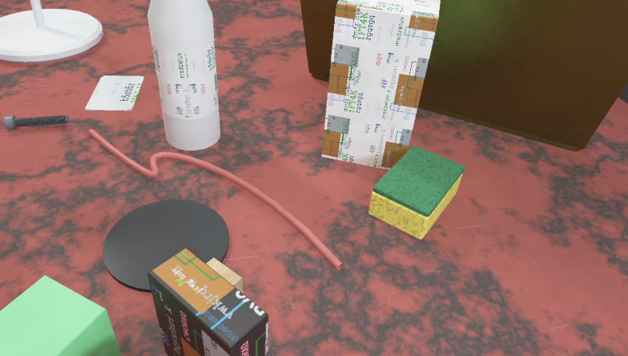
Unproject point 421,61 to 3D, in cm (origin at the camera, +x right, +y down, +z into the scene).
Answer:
(9.8, -10.5, 43.4)

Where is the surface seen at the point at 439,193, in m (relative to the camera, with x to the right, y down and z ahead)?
(0.114, 0.015, 0.437)

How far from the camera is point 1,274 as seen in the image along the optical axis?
1.241ft

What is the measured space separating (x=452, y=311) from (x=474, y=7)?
295mm

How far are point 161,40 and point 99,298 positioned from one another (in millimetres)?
234

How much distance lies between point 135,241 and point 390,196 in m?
0.225

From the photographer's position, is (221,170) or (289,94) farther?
(289,94)

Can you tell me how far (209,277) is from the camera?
281mm

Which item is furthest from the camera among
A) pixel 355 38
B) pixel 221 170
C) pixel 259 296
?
pixel 221 170

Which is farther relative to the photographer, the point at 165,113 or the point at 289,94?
the point at 289,94

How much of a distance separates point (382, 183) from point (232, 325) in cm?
22.6

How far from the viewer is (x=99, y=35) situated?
2.302 ft

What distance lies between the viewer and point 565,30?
1.487 ft

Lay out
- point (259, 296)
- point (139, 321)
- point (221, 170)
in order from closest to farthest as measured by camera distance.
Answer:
point (139, 321)
point (259, 296)
point (221, 170)

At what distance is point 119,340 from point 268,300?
4.35 inches

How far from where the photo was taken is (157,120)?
56.1 cm

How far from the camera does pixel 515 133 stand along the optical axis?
587 millimetres

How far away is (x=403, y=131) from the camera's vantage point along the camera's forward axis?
48.3 cm

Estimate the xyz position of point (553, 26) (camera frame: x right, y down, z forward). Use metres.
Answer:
(0.228, -0.144, 0.455)

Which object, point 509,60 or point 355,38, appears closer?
point 355,38

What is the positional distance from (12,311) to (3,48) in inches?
19.01

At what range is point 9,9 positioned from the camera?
78.3 centimetres

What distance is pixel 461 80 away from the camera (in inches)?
21.95
